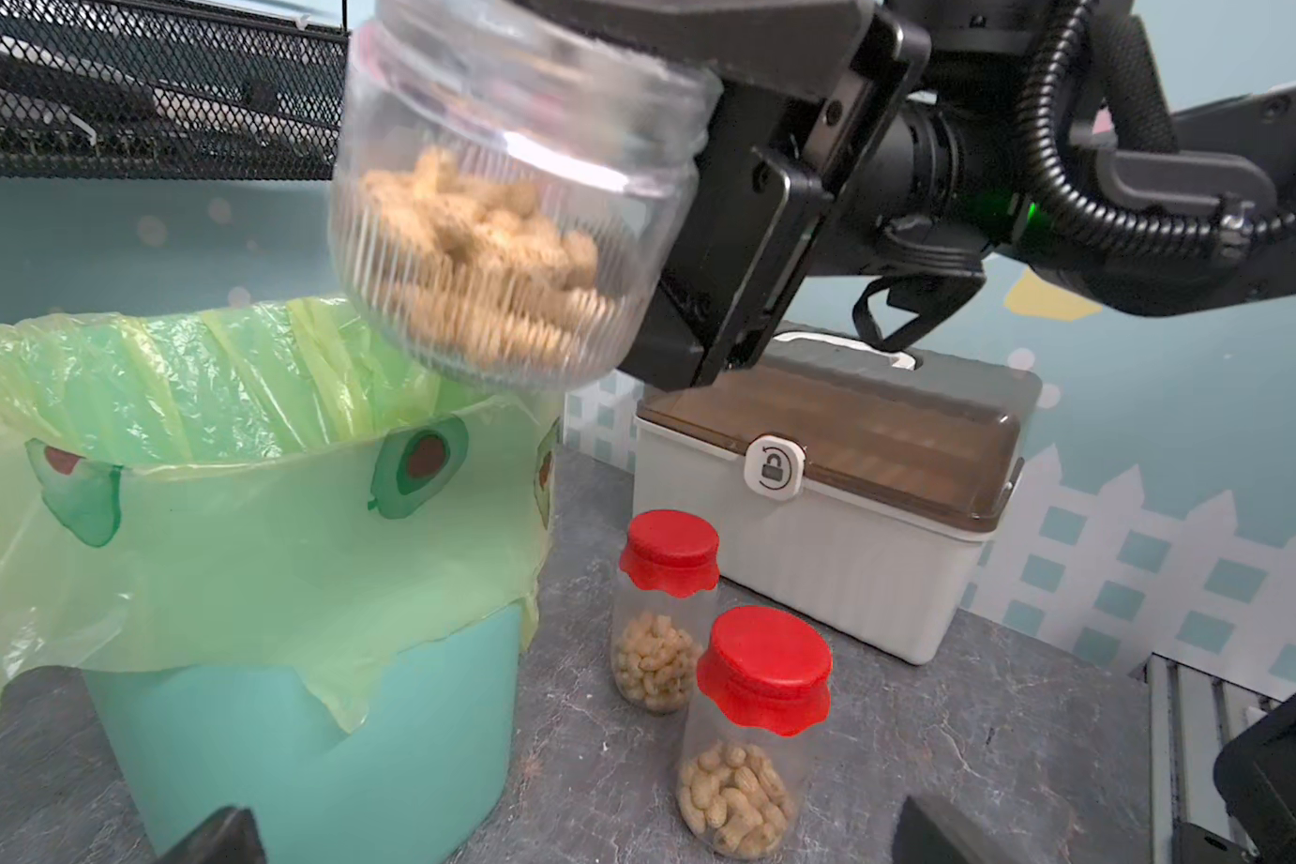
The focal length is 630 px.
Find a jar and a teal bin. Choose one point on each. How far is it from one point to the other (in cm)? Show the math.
Jar: at (760, 704), depth ~ 32.6 cm
Teal bin: at (366, 802), depth ~ 27.9 cm
Offset in the image plane ~ 19.1 cm
Depth offset = 32.6 - 27.9 = 4.7 cm
Total distance = sqrt(offset in the image plane**2 + depth offset**2) = sqrt(19.1**2 + 4.7**2) = 19.7 cm
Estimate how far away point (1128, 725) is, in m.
0.49
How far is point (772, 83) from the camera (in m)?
0.14
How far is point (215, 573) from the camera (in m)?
0.19
